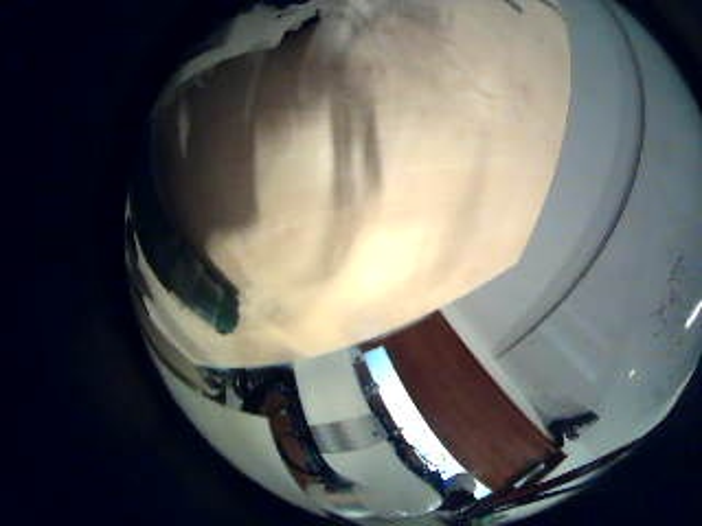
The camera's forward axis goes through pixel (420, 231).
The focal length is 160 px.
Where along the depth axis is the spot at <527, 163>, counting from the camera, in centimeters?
14.7 cm
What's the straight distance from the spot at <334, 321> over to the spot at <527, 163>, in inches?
9.5 in
